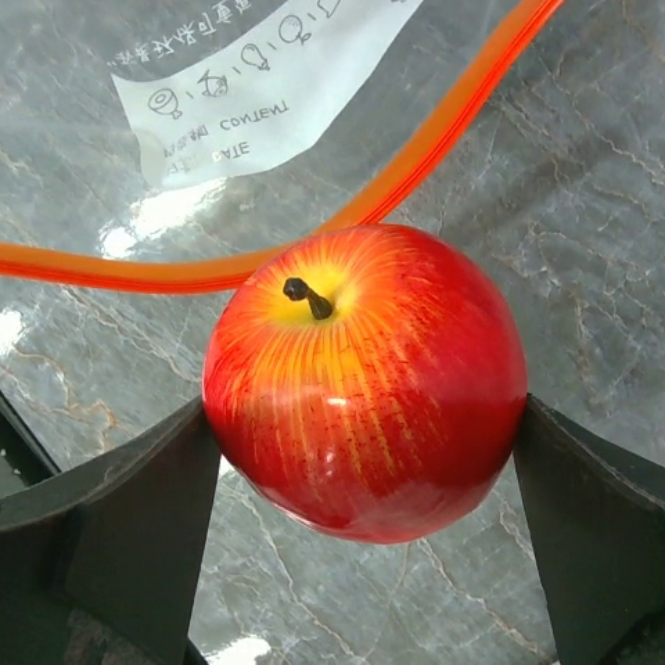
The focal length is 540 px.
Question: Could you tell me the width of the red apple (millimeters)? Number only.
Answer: 77

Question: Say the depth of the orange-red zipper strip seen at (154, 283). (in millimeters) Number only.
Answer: 153

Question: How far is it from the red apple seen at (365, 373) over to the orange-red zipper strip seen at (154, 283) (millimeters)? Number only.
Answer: 79

